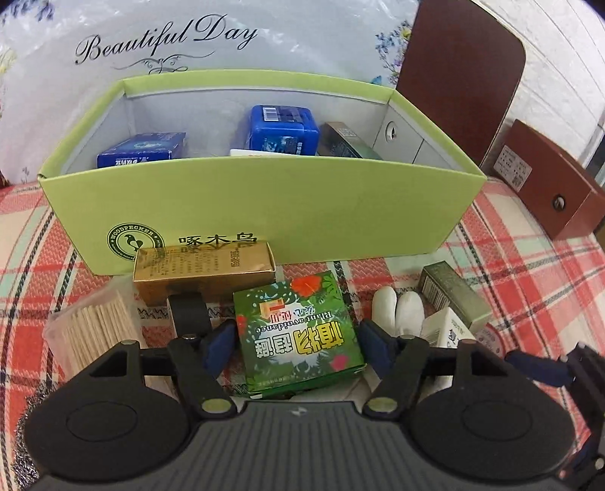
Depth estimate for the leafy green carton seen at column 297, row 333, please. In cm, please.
about 13.0 centimetres
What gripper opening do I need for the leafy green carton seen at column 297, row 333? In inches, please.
about 2.1 inches
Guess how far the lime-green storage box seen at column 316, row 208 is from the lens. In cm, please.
about 15.3 centimetres
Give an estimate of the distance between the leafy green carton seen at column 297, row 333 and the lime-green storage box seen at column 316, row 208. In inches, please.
about 2.7 inches
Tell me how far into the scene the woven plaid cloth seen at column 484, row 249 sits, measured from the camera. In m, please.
about 0.249 metres
